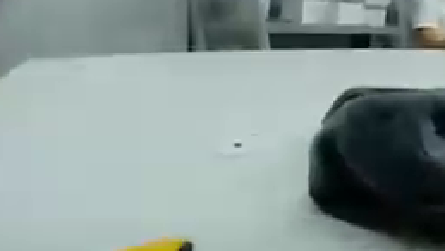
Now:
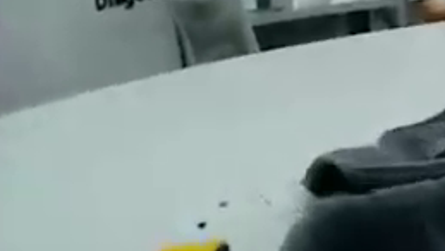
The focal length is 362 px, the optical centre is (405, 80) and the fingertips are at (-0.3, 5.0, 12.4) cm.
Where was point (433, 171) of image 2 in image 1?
[421, 90]
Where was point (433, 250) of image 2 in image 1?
[417, 126]
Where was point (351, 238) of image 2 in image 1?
[367, 111]
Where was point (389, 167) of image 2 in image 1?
[394, 91]
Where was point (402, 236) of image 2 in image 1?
[398, 114]
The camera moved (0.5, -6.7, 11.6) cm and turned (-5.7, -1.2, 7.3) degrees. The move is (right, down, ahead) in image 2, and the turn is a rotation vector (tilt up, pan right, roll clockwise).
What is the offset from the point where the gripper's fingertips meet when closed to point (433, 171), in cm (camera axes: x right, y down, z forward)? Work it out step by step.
In image 1: (421, 90)
Lens distortion: small
With the camera's turn undone = (421, 90) rotated by (5.7, 1.2, -7.3) degrees = (427, 51)
Shift in y = 51 − 171 = -120 px
Pixels from centre = 51 − 80 = -29 px
Depth = (focal length × move down − pixels from centre × move ahead) / shift = (362 × (-6.7) − (-29) × 11.6) / (-120) = (-2425.4 − (-336.4)) / (-120) = -2089 / (-120) = 17.4 cm
Right of the camera = (x − centre x) × depth / focal length = (433 − 405) × 17.4 / 362 = 1.3 cm
Down from the camera = (y − centre y) × depth / focal length = (171 − 80) × 17.4 / 362 = 4.4 cm
Offset = (right, down, depth) − fingertips = (1.3, 4.4, 17.4) − (-0.3, 5.0, 12.4) = (1.6, -0.6, 5.0) cm
Would closing now pinch that exact spot? no
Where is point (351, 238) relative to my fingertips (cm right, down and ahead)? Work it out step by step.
In image 1: (367, 111)
Lens distortion: significant, but it mostly cancels in the depth
With the camera's turn undone = (367, 111) rotated by (5.7, 1.2, -7.3) degrees = (377, 79)
Shift in y = 79 − 238 = -159 px
Pixels from centre = 79 − 80 = -1 px
Depth = (focal length × move down − pixels from centre × move ahead) / shift = (362 × (-6.7) − (-1) × 11.6) / (-159) = (-2425.4 − (-11.6)) / (-159) = -2413.8 / (-159) = 15.2 cm
Right of the camera ≈ -2.4 cm
Down from the camera ≈ 7.1 cm
Offset = (right, down, depth) − fingertips = (-2.4, 7.1, 15.2) − (-0.3, 5.0, 12.4) = (-2.1, 2.1, 2.8) cm
Would closing now pinch that exact spot? no
